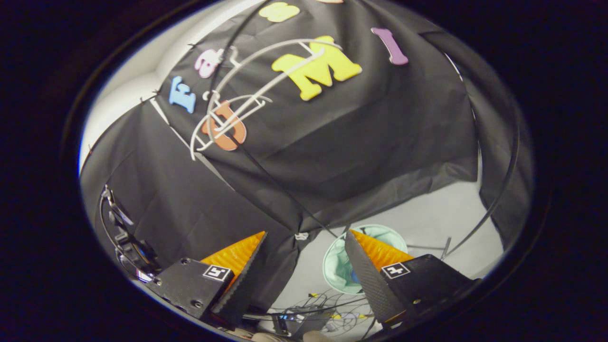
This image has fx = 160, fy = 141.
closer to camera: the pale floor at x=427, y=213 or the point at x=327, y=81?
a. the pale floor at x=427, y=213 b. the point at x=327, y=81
b. the point at x=327, y=81
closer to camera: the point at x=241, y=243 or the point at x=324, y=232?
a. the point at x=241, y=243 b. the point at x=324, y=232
a. the point at x=241, y=243
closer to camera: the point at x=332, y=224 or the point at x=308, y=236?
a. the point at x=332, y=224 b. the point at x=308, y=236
a. the point at x=332, y=224
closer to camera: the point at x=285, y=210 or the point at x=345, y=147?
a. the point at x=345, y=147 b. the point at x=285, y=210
a. the point at x=345, y=147
